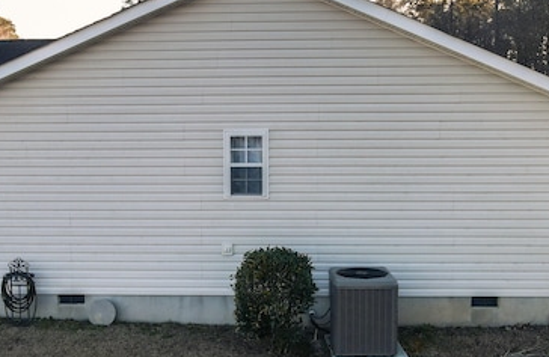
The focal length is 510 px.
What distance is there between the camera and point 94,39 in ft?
21.9

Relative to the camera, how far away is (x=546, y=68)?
97.0 feet

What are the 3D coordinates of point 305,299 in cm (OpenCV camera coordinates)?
(37, 147, 641)

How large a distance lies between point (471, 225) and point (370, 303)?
1.94 metres

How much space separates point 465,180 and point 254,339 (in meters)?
3.53

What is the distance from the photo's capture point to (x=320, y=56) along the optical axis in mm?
6829

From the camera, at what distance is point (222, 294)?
23.6 feet

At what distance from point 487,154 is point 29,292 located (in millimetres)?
6534

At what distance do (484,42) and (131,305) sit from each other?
3039cm

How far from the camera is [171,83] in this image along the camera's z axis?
6.82 m

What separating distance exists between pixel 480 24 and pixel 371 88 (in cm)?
2943

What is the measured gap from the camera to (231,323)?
729 cm

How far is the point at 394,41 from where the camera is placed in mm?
6832

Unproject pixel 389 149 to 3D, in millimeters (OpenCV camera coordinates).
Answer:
(1542, -396, 6999)

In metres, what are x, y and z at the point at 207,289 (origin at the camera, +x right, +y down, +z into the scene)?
(-0.95, 1.54, 7.18)

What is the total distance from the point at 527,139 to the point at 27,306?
23.6ft

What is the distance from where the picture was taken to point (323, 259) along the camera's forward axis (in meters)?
7.12

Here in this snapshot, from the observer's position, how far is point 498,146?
23.0 feet
